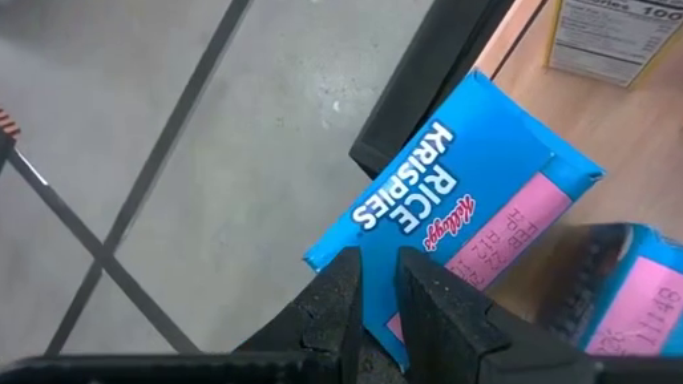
Please estimate how far the surface at column 28, row 261 lies from the surface at column 11, row 335. Answer in feet.
Answer: 1.1 feet
Depth of the surface at column 77, row 12 minus depth of the surface at column 355, row 79 (feet)?
Answer: 1.7 feet
Using depth, how far is the surface at column 355, row 79 from the surface at column 553, row 230 (feet)?
Answer: 3.8 feet
What's the camera depth reading for the surface at column 553, row 230 (feet)?
Answer: 0.7 feet
For the surface at column 11, row 335 and the surface at column 332, row 36, which is farther from the camera?
Answer: The surface at column 11, row 335
How far is the surface at column 651, row 277 from me, looking through this camera (feet)?
Answer: 0.3 feet
